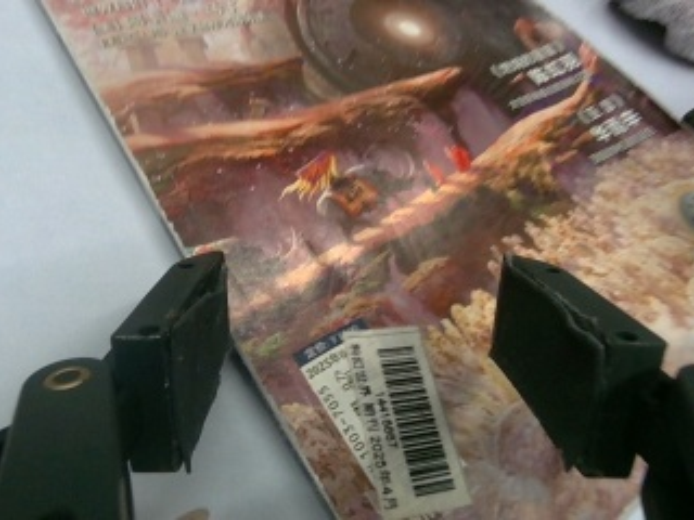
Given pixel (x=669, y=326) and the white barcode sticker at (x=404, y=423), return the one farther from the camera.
pixel (x=669, y=326)
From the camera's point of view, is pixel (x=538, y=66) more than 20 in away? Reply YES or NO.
NO
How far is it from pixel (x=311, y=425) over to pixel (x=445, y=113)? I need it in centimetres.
11.6 cm
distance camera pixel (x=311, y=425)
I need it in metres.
0.098 m
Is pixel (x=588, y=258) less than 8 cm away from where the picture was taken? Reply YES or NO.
NO
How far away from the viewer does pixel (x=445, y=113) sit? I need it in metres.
0.165 m
